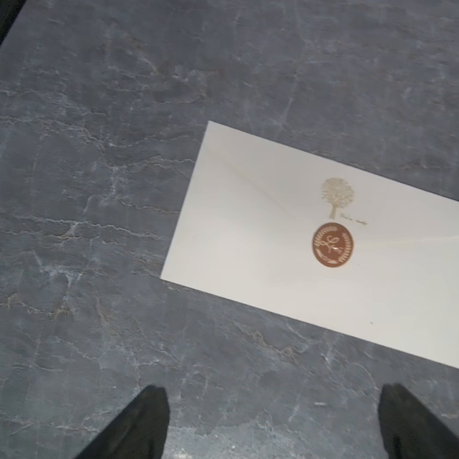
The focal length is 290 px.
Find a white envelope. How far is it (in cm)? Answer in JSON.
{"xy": [397, 299], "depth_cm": 20.8}
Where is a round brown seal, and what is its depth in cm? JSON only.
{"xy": [331, 239], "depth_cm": 20.9}
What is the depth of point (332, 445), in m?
0.198
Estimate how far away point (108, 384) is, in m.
0.191
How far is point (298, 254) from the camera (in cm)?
20.6
